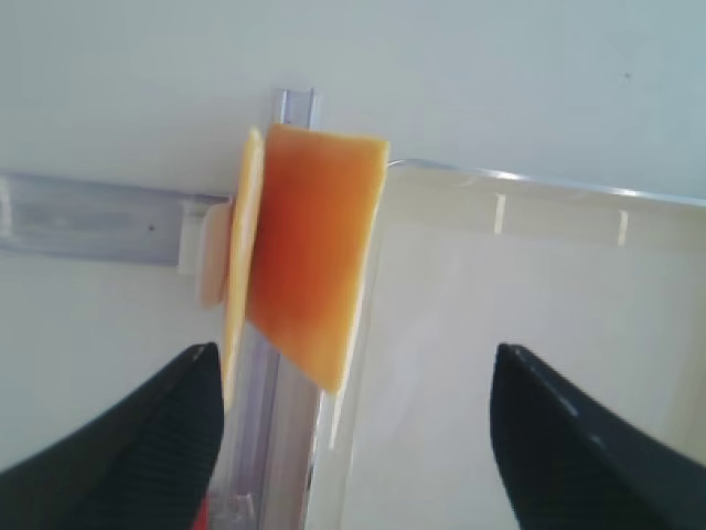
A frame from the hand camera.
depth of the surface at (56, 350)
A rough figure will do.
Approximately 246 mm.

depth of the surface at (314, 237)
A rough figure will do.
Approximately 202 mm.

depth of the surface at (45, 212)
A rough figure will do.
Approximately 236 mm.

depth of the surface at (81, 78)
A rough figure will do.
Approximately 231 mm.

depth of the surface at (494, 118)
A rough figure will do.
Approximately 276 mm.

depth of the surface at (56, 315)
A rough figure will do.
Approximately 244 mm.

How much is the distance from the surface at (637, 190) to the surface at (314, 237)? A rough figure will do.
Approximately 200 mm.

From where this photo was taken, how far away is the surface at (637, 190)? A rough figure will do.
Approximately 301 mm.

